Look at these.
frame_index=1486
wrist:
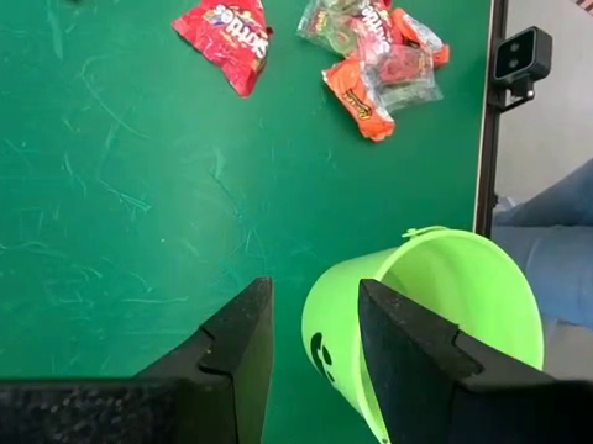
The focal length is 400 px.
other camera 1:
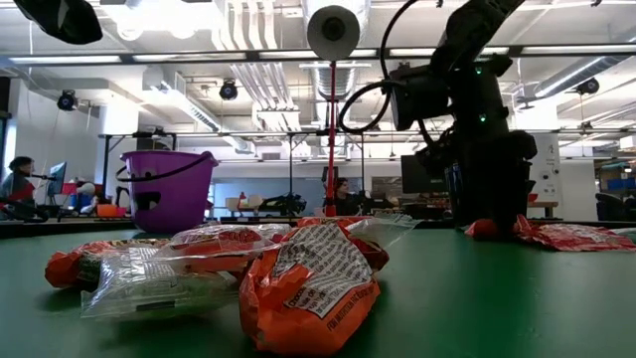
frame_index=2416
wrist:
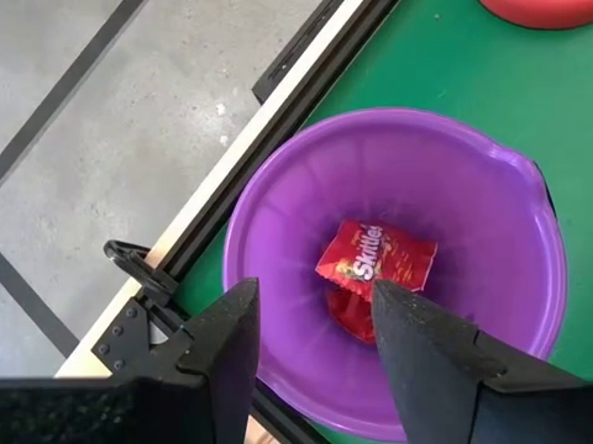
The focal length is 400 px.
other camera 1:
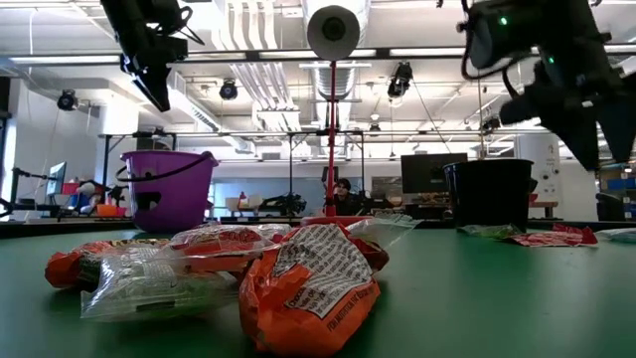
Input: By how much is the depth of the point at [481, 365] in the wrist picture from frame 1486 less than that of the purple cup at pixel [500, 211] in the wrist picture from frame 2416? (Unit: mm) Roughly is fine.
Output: 157mm
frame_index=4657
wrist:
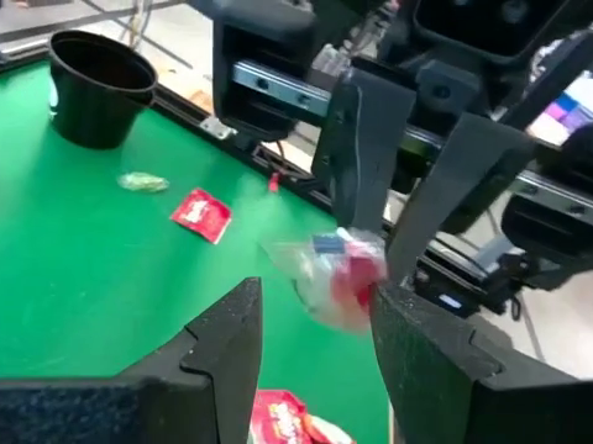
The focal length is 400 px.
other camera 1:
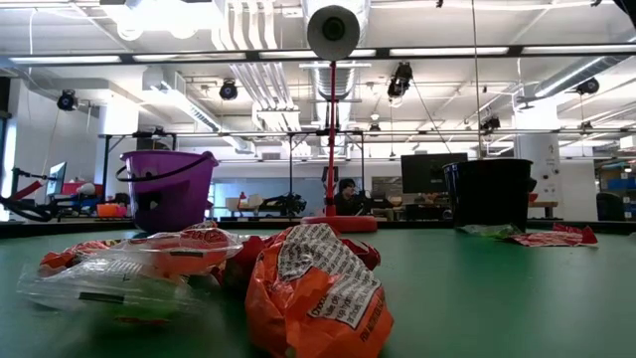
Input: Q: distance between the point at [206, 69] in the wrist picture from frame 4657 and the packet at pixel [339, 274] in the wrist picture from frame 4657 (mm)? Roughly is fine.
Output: 3138mm
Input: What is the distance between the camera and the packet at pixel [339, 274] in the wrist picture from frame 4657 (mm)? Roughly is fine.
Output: 119mm
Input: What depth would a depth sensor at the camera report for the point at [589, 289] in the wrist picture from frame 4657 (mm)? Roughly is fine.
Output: 3755mm
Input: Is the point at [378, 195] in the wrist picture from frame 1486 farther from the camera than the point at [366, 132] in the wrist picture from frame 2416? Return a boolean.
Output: true
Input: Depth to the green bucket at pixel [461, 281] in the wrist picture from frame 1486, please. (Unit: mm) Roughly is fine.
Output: 312mm
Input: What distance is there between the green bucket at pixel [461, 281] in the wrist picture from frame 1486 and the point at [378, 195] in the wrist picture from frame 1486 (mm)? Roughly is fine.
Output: 106mm
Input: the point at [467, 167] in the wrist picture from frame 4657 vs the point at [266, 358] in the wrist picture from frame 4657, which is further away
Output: the point at [266, 358] in the wrist picture from frame 4657
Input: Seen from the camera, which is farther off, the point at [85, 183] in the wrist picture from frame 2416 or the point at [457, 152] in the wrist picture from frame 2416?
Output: the point at [85, 183] in the wrist picture from frame 2416
